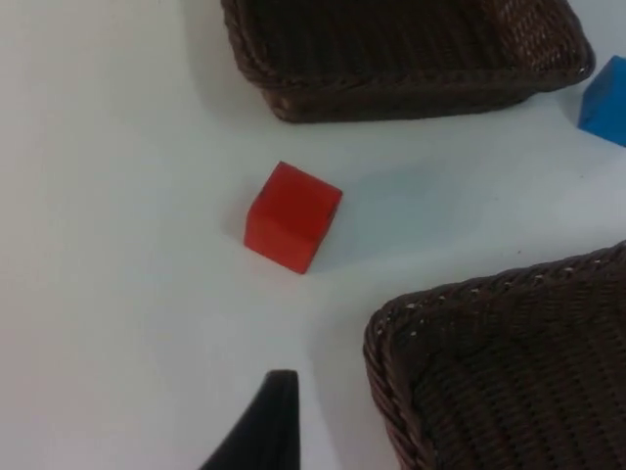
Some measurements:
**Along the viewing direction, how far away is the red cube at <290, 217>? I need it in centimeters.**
The red cube at <290, 217> sits about 39.3 centimeters away.

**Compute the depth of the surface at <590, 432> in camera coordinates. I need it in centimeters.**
39.7 centimeters.

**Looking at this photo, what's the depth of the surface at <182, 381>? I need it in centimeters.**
Somewhere near 38.0 centimeters.

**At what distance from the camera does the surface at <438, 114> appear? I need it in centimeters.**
About 51.4 centimeters.

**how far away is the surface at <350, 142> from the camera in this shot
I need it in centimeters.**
49.4 centimeters or so.

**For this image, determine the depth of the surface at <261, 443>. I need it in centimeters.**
The camera is 8.8 centimeters from the surface at <261, 443>.

